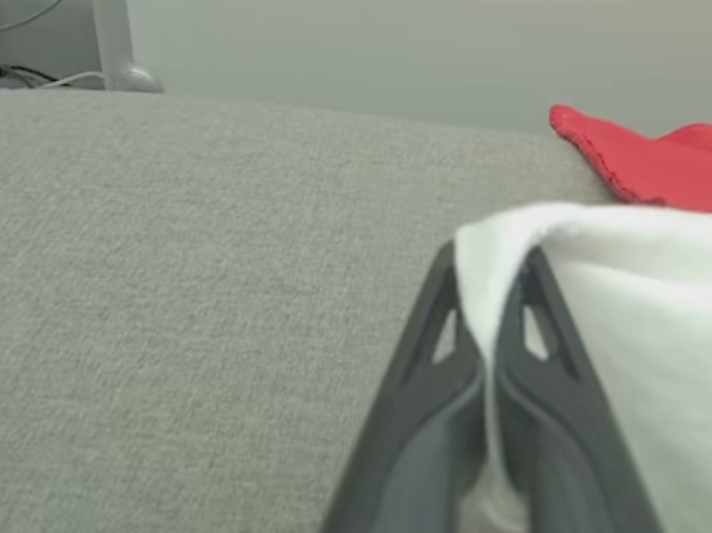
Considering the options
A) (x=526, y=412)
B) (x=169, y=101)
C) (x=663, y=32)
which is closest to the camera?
(x=526, y=412)

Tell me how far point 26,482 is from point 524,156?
253mm

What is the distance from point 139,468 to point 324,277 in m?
0.09

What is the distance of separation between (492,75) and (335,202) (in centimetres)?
35.4

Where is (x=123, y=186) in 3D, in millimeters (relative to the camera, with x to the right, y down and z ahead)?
(-97, -34, 341)

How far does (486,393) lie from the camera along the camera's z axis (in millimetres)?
80

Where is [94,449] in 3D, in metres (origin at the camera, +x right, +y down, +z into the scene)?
(-0.073, 0.052, 0.235)

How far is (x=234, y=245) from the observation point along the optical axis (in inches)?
12.04

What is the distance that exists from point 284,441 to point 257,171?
0.15 m

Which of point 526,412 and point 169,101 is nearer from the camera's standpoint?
point 526,412

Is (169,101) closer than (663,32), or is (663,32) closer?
(169,101)

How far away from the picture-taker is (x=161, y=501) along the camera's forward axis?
8.72 inches

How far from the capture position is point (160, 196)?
33.4 centimetres

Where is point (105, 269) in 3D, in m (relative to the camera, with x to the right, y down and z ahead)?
(-0.090, 0.001, 0.296)

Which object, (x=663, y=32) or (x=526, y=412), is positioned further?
(x=663, y=32)

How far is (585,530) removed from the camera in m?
0.07

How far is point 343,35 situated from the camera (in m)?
0.64

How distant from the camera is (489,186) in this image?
0.34 m

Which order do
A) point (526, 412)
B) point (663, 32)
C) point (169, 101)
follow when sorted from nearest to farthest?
point (526, 412), point (169, 101), point (663, 32)

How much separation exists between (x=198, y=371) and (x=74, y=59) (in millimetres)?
1176

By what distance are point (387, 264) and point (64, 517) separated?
0.14 meters

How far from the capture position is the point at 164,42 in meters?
0.67

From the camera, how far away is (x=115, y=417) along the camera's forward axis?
0.799 ft
